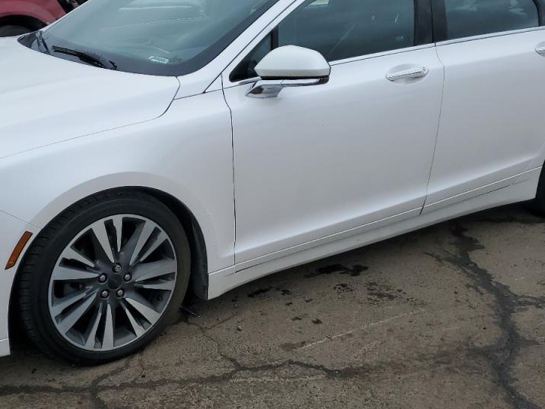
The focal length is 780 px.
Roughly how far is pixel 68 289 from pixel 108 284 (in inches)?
6.2

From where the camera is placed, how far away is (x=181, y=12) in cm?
366

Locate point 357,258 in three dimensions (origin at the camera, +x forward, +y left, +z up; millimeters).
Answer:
(4249, -448, -288)

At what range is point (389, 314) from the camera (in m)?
3.65

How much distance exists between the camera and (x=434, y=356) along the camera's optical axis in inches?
130

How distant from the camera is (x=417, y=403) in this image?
9.74 feet

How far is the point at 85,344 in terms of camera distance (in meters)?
2.98

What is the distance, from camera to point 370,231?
3.82 meters

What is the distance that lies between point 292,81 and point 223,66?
0.96 feet

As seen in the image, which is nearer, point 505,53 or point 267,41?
point 267,41

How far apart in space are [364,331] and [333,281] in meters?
0.52

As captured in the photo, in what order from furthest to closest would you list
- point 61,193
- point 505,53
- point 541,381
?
point 505,53, point 541,381, point 61,193

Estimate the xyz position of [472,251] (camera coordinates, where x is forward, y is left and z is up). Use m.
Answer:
(4.41, -1.09, -0.26)

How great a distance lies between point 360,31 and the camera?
367 cm

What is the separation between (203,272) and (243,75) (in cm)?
83

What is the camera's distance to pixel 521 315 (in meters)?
3.70

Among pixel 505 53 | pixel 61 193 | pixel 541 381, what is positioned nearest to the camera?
pixel 61 193

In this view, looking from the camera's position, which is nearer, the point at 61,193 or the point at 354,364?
the point at 61,193

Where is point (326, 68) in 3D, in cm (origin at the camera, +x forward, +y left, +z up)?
(313, -21, 53)

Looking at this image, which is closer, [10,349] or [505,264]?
[10,349]

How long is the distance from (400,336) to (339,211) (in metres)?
0.62

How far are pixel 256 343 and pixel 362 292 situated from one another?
2.43 ft

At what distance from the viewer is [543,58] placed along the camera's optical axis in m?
4.28
